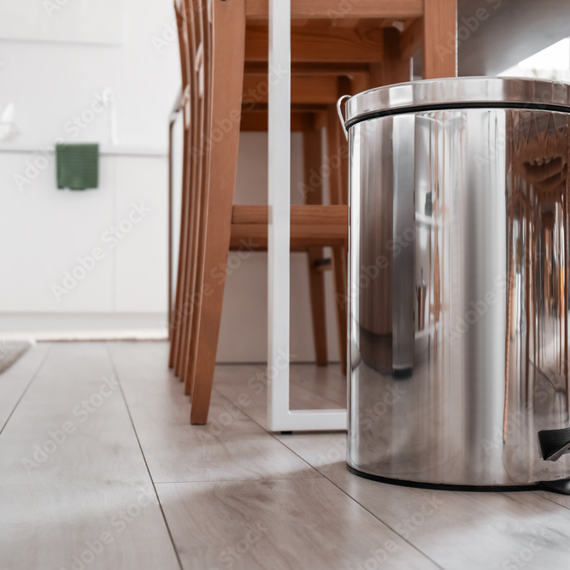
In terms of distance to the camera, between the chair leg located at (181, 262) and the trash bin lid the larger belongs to the chair leg.
